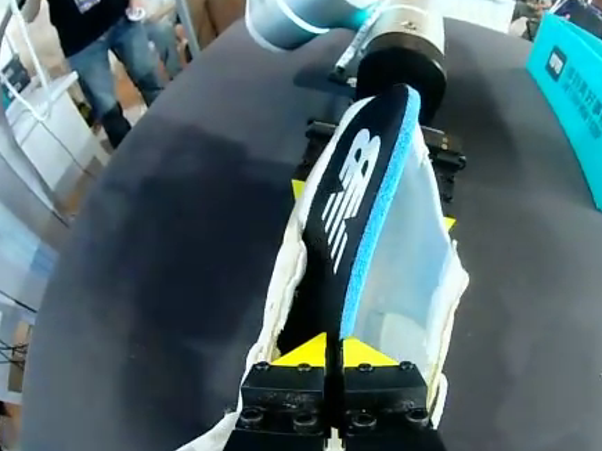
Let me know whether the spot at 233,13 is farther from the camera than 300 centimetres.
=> No.
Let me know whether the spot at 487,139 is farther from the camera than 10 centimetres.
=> Yes.
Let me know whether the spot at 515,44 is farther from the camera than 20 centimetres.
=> Yes.
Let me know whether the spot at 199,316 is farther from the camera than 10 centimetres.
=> Yes.
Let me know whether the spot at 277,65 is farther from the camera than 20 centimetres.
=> Yes.
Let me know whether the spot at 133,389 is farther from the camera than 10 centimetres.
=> Yes.
